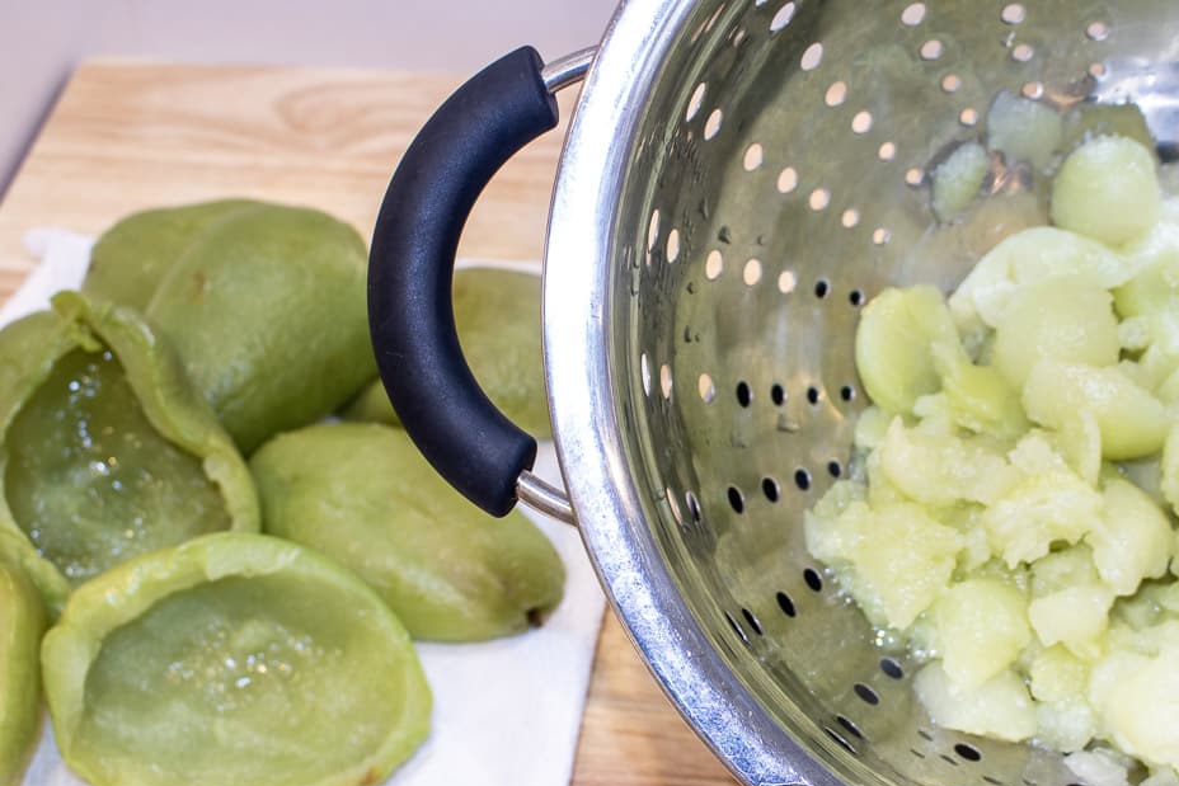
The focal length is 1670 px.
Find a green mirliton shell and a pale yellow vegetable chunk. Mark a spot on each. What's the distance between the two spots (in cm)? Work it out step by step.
Green mirliton shell: at (231, 682), depth: about 44.4 cm
Pale yellow vegetable chunk: at (1034, 268), depth: about 45.8 cm
Gap in the image plane: about 24.2 cm
Depth gap = 45.8 - 44.4 = 1.4 cm
Total distance = sqrt(gap in the image plane^2 + depth gap^2) = sqrt(24.2^2 + 1.4^2) = 24.2 cm
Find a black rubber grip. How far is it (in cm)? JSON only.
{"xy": [428, 276], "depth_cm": 35.9}
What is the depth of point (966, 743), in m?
0.408
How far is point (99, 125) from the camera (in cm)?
60.0
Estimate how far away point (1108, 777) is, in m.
0.403
